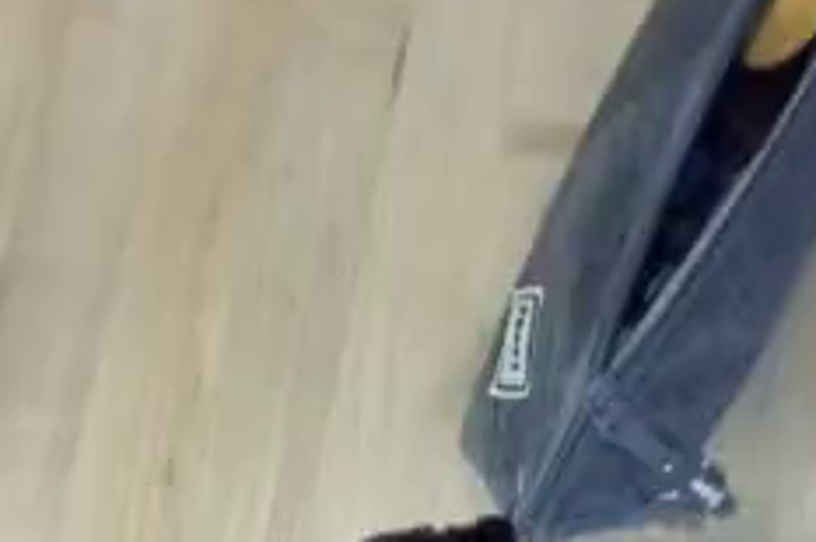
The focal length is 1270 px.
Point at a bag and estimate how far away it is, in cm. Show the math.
Position in the image: (614, 442)
Edge pixels: (568, 170), (805, 255)
Apparent span = √((805 - 568)² + (255 - 170)²) = 252 px
Real span ≈ 8.0 cm
Distance from the camera = focal length · real span / apparent span = 1270 · 8.0 / 252 = 40.3 cm
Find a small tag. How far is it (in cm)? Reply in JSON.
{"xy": [513, 368], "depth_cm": 42.0}
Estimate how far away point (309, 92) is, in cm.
48.7
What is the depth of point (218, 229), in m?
0.483
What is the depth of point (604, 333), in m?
0.370
